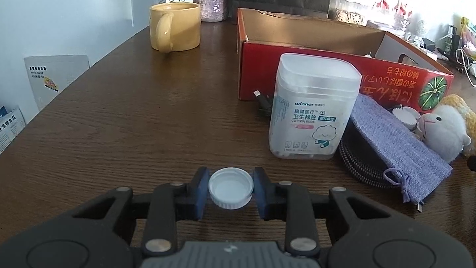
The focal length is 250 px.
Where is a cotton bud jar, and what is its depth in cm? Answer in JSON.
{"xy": [313, 106], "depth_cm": 17.8}
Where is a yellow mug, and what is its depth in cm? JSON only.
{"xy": [173, 30], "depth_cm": 39.5}
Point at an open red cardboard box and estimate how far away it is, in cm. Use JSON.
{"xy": [258, 68], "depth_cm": 26.6}
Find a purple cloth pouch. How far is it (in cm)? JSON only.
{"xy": [396, 143], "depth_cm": 19.2}
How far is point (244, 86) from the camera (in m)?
0.28
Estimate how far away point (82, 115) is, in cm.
25.1
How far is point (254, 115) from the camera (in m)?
0.27
